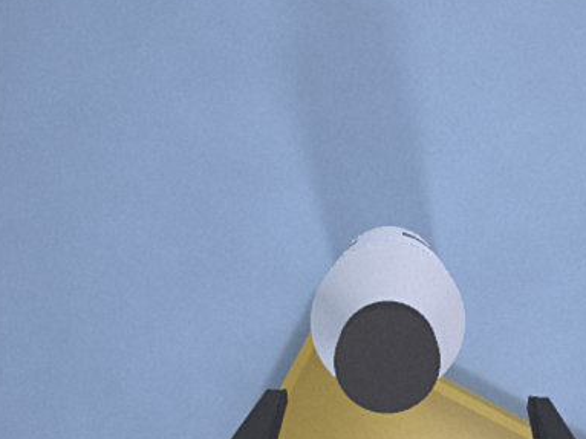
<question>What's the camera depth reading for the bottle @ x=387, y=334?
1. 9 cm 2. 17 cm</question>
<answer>2</answer>
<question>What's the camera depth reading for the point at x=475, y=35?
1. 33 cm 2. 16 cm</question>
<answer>1</answer>
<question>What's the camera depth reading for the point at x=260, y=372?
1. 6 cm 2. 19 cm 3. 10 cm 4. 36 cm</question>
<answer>4</answer>
